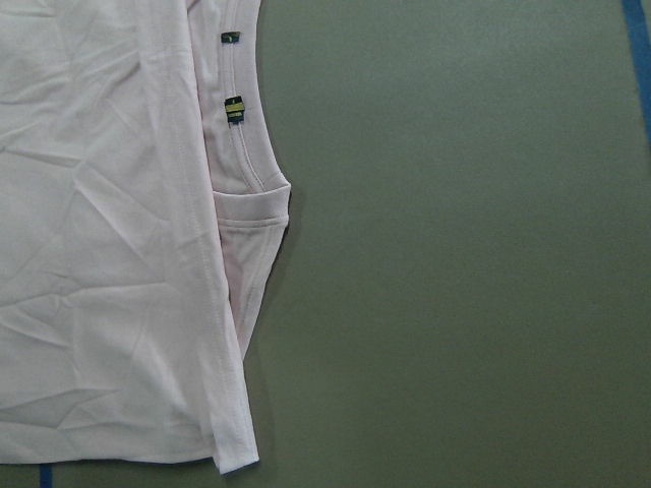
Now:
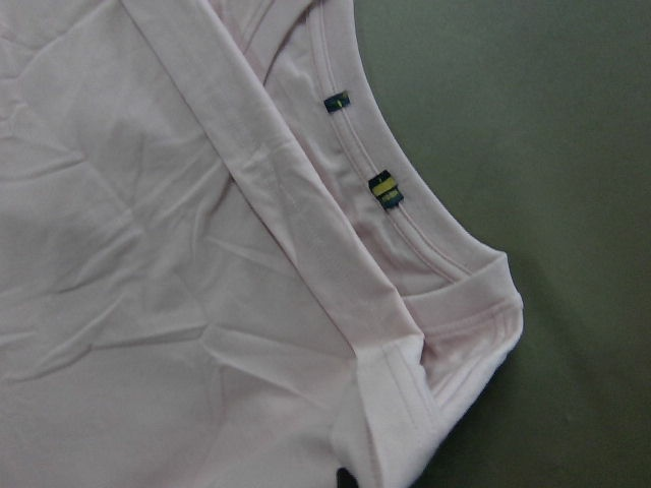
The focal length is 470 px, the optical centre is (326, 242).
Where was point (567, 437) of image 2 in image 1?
out of view
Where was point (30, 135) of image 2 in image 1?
out of view
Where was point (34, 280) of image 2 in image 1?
out of view
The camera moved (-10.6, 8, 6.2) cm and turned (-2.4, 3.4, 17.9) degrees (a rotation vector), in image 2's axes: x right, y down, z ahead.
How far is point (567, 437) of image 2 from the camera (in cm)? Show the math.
Match in image 1: out of view, so can't triangulate
Depth by eye ≈ 21.9 cm
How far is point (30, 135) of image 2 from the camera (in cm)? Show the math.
Match in image 1: out of view, so can't triangulate
Depth by eye ≈ 26.9 cm
